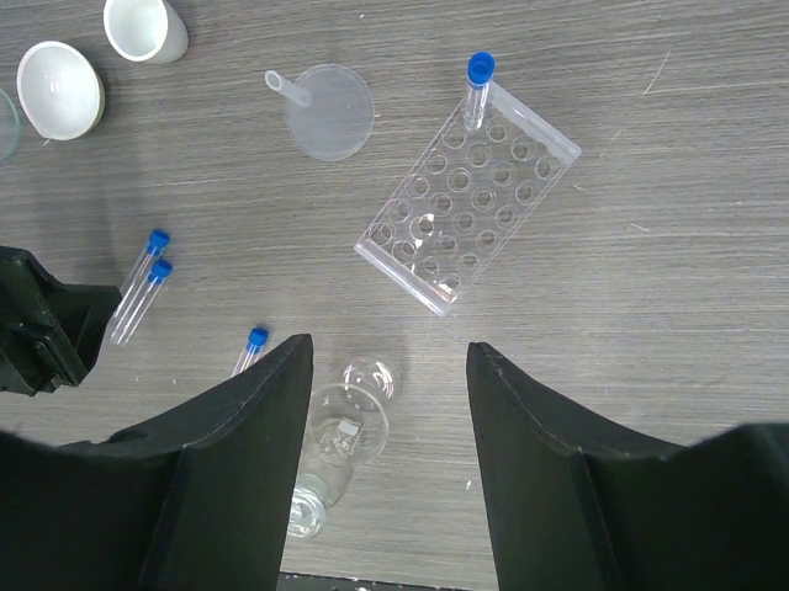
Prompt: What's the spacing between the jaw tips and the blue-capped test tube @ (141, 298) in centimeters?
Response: roughly 31.0 cm

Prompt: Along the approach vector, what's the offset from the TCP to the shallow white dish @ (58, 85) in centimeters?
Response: roughly 25.4 cm

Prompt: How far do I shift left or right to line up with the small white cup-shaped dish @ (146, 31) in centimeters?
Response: left by 16.5 cm

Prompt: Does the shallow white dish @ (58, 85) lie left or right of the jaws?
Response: left

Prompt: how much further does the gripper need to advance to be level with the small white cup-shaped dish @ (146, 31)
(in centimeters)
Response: roughly 25.6 cm

